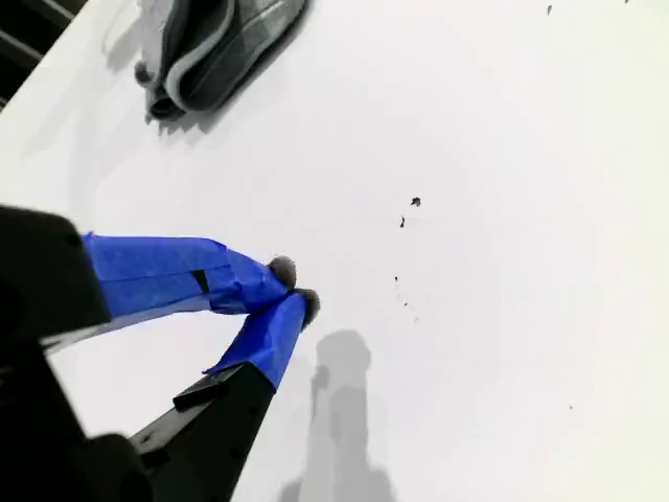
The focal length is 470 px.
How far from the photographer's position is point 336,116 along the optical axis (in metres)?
0.213

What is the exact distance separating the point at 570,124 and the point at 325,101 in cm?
11.4

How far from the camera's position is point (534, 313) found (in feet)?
0.429

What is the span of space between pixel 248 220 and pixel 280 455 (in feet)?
0.354

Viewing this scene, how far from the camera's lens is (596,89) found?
0.142m

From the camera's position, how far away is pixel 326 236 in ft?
0.626

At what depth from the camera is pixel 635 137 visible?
129 millimetres

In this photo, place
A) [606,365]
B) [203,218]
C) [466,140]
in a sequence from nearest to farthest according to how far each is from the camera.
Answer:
[606,365] → [466,140] → [203,218]

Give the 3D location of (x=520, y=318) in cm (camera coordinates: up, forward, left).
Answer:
(-1.9, 13.3, -5.1)

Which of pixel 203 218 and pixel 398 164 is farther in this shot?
pixel 203 218

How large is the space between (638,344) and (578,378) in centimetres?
1.6

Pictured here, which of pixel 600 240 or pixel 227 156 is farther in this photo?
pixel 227 156

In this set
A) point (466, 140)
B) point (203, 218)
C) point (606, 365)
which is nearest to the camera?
point (606, 365)

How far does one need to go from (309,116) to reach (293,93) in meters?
0.024

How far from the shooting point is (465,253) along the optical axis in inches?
5.92

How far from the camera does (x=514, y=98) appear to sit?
0.158m

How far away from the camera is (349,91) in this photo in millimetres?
214

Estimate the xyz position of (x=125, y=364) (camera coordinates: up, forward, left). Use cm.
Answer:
(-5.8, 24.3, 10.9)

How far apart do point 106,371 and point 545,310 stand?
0.732 feet

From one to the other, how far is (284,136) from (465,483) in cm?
16.9

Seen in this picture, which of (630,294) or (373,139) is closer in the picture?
(630,294)

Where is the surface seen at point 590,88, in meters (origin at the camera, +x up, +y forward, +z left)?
(0.049, 0.143, -0.076)

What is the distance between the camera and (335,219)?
0.191 meters
